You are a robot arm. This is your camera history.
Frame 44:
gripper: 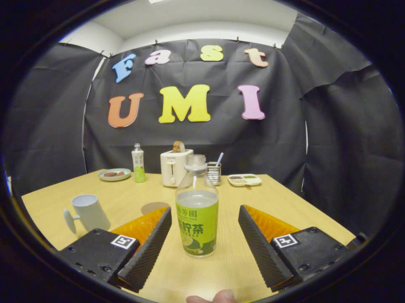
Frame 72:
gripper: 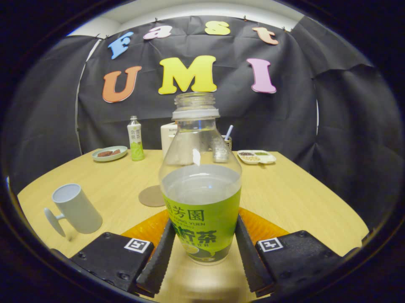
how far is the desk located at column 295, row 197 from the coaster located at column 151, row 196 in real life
35.4 centimeters
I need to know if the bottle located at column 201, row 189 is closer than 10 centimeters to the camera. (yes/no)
yes
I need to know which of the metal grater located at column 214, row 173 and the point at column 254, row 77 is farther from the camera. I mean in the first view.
the point at column 254, row 77
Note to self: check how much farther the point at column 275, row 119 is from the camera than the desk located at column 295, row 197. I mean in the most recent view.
41.4 centimeters
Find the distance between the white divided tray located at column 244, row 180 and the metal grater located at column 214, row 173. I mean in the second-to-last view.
14.4 centimeters
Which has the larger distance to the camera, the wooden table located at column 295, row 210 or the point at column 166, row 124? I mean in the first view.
the point at column 166, row 124
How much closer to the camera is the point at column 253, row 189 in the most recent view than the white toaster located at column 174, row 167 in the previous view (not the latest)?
22.7 centimeters
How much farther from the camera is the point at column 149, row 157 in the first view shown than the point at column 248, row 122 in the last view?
13.1 centimeters
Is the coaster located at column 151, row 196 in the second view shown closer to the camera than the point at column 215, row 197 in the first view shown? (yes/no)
no
